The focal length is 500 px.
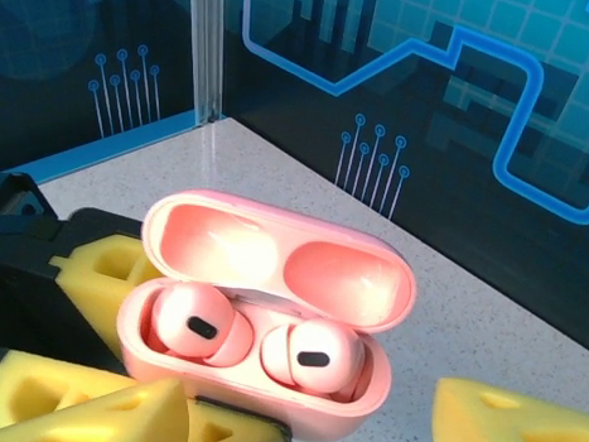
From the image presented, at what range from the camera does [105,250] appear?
12.8 cm

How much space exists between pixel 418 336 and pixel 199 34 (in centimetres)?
62.2

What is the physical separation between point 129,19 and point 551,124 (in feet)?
2.064

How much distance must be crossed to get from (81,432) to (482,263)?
0.655 metres

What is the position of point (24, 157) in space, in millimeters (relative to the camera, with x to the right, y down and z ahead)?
(-420, -99, 769)

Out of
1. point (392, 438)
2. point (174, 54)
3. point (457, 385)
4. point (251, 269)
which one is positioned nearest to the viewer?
point (457, 385)

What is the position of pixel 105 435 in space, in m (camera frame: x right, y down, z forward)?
(-0.027, 0.030, 0.070)

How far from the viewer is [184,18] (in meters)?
0.840

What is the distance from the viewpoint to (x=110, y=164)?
2.556ft

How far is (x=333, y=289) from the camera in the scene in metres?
0.111

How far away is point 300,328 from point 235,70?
838 mm

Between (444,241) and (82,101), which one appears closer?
(444,241)

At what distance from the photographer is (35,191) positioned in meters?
0.158

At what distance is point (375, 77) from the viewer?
671 millimetres

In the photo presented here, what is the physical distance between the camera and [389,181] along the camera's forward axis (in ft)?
2.373

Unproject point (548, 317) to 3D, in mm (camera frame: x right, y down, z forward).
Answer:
(323, 123, 620)

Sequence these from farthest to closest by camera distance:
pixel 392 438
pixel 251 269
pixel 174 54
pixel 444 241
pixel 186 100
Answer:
pixel 186 100, pixel 174 54, pixel 444 241, pixel 392 438, pixel 251 269

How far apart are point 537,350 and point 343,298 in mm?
570

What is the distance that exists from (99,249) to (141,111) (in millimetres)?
809

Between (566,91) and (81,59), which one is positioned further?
(81,59)

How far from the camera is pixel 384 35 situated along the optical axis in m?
0.637

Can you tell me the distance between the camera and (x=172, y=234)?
10.8 cm

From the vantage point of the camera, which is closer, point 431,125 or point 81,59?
point 431,125
